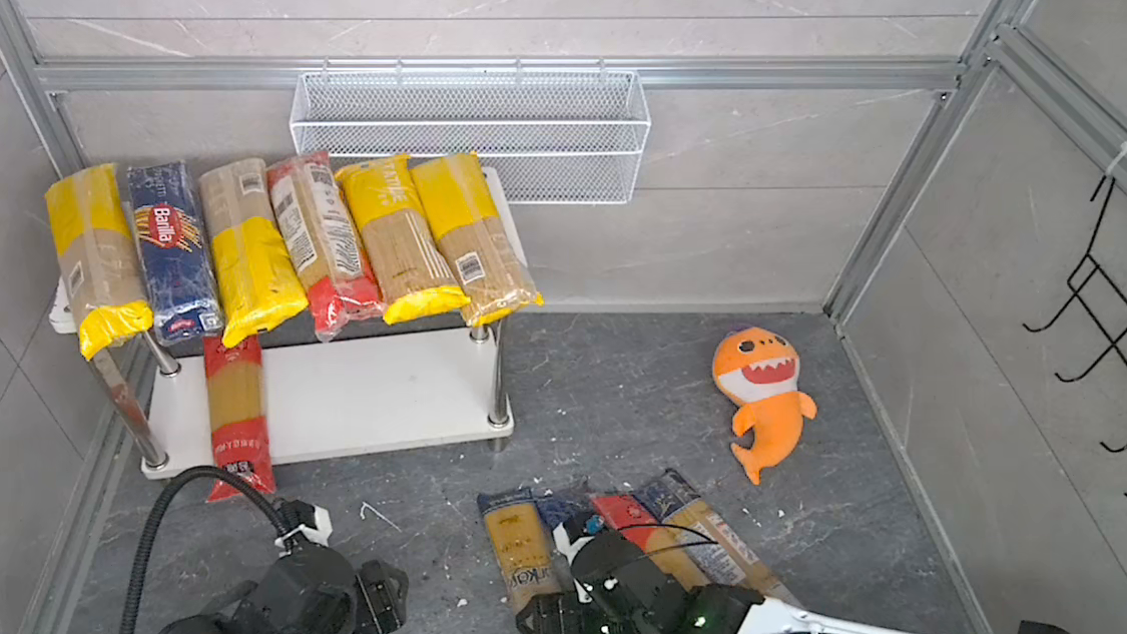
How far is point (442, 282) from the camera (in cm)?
73.0
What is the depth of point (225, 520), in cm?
98.7
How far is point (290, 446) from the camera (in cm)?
97.9
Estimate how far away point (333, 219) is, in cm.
79.2
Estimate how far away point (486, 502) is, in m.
0.979
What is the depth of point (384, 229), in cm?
78.6
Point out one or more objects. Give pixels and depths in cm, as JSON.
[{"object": "tan yellow pasta bag", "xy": [258, 282], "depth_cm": 72.9}, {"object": "yellow spaghetti bag with barcode", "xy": [488, 270], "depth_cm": 74.0}, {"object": "long yellow spaghetti bag", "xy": [110, 305], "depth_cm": 69.9}, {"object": "yellow wholewheat spaghetti bag", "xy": [403, 247], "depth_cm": 76.2}, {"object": "blue Barilla spaghetti box", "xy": [182, 289], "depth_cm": 70.9}]
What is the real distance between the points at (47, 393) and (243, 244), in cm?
42.4
